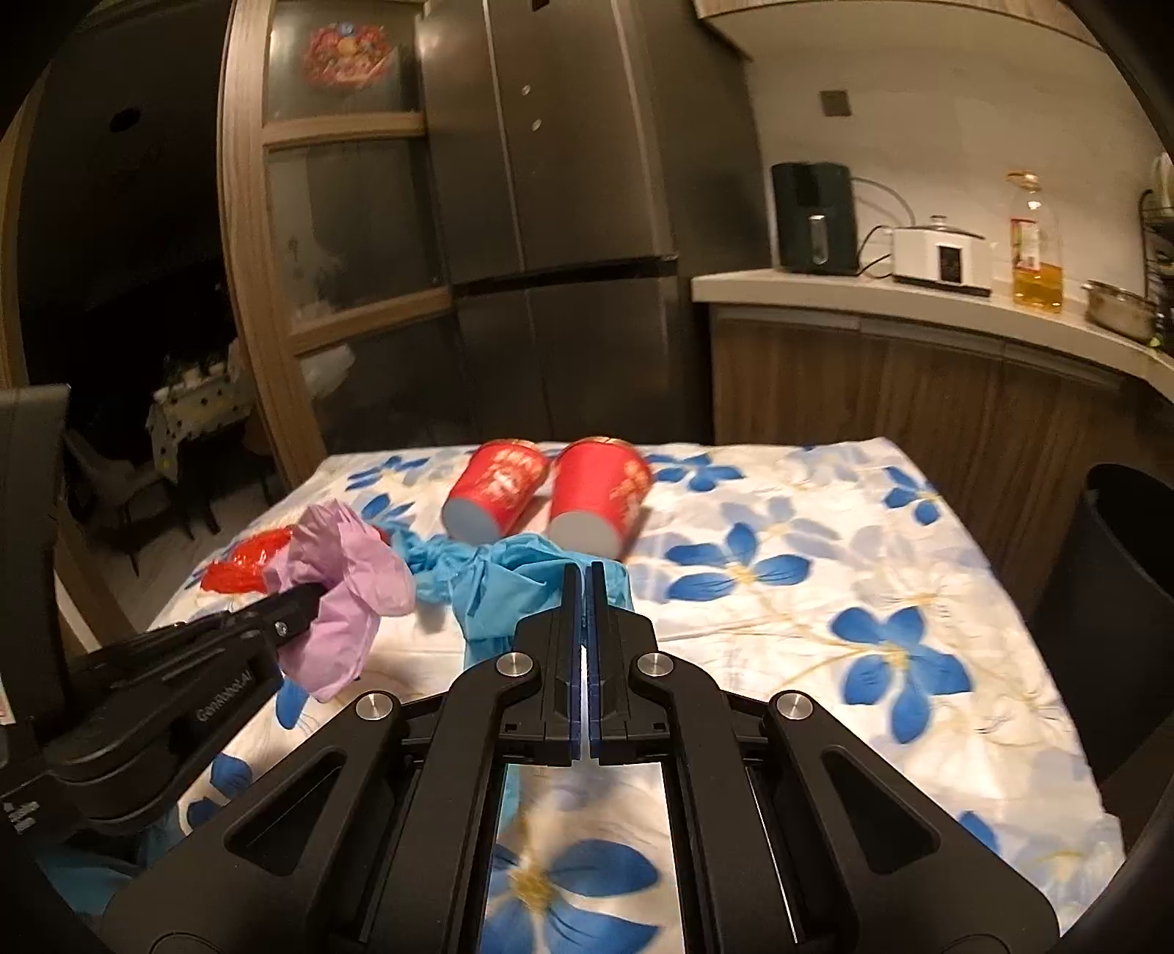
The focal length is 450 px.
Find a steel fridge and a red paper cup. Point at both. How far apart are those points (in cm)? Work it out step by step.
Steel fridge: pixel (593, 140), depth ~ 69.8 cm
Red paper cup: pixel (601, 475), depth ~ 30.9 cm
Offset in the image plane ~ 63.8 cm
Depth offset = 69.8 - 30.9 = 38.9 cm
Total distance = sqrt(offset in the image plane**2 + depth offset**2) = sqrt(63.8**2 + 38.9**2) = 74.7 cm
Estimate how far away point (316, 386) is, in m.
1.048
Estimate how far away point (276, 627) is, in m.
0.127
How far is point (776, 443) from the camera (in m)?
0.884
